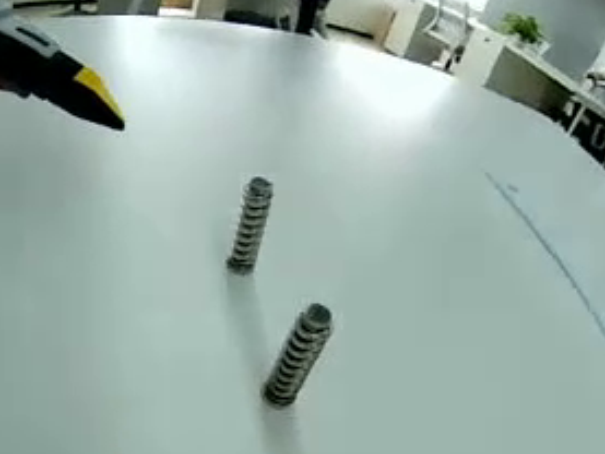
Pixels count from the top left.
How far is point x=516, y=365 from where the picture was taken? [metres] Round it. 0.29 metres
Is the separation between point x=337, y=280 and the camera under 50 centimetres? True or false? true
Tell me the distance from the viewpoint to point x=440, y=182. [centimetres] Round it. 47 centimetres
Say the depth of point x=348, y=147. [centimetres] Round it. 46 centimetres
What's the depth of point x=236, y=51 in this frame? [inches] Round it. 25 inches
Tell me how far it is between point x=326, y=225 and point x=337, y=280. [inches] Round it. 2 inches
